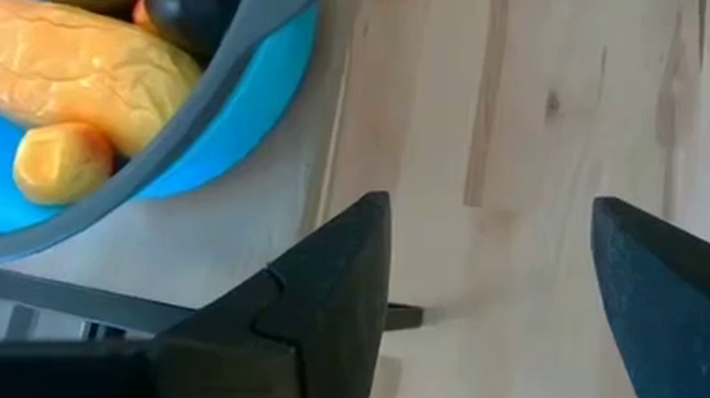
How much lateral travel brings the tool tip in line with the fruit @ (65, 72), in centimetres?
=> left: 14.4 centimeters
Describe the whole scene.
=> A blue container with a grey rim sits at the upper left, holding a long yellow-orange item, a small rounded one and a dark glossy one. Two black gripper jaws reach in from the bottom and right over a pale wooden surface. A dark grey bar runs along the lower left.
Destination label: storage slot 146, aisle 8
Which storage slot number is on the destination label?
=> The storage slot number is 146.
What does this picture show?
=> It shows a black gripper over a light wood surface, next to a blue container holding what look like pieces of food or toy food.
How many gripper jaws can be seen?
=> Two gripper jaws can be seen.
